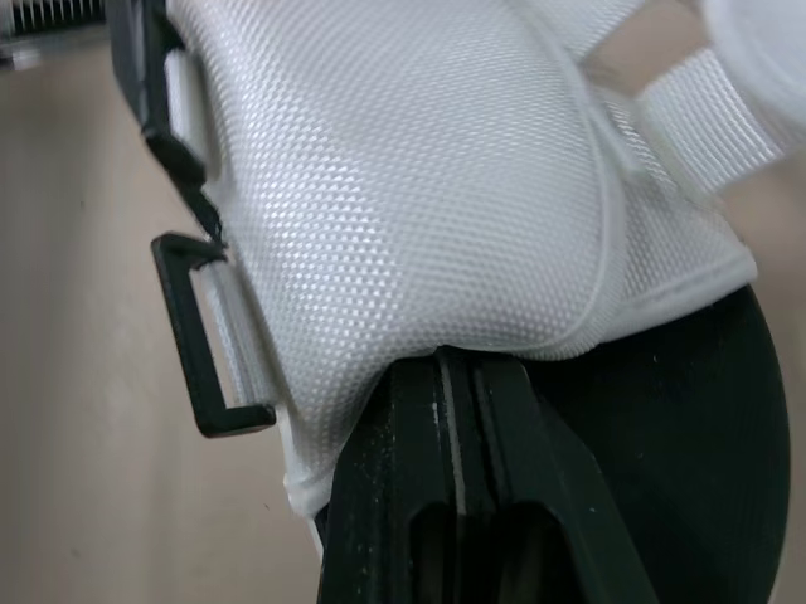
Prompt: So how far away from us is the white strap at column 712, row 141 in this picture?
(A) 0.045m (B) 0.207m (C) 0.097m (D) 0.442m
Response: (C)

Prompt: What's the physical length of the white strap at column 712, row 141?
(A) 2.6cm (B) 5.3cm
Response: (A)

